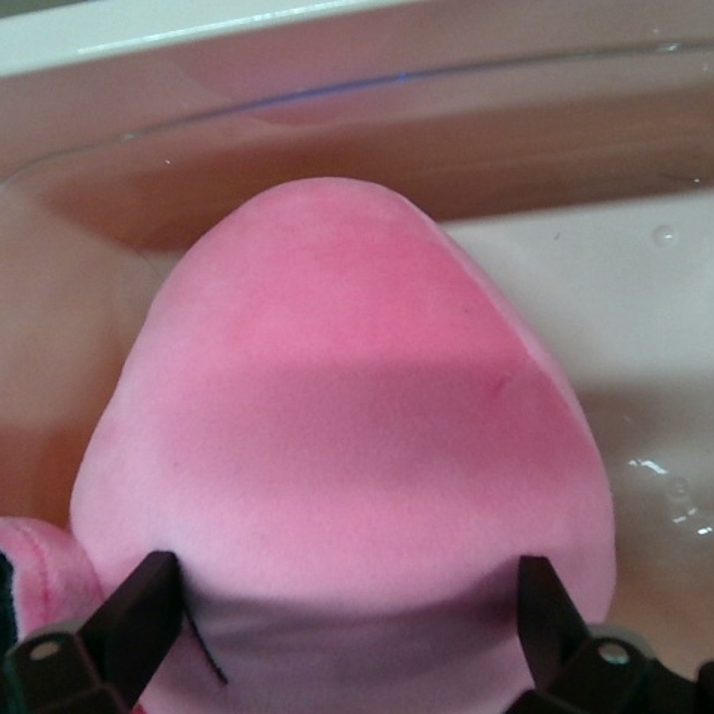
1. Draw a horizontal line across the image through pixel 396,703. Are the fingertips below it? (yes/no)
No.
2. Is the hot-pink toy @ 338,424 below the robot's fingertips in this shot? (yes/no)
No.
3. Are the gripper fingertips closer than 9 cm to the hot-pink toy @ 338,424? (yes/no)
Yes.
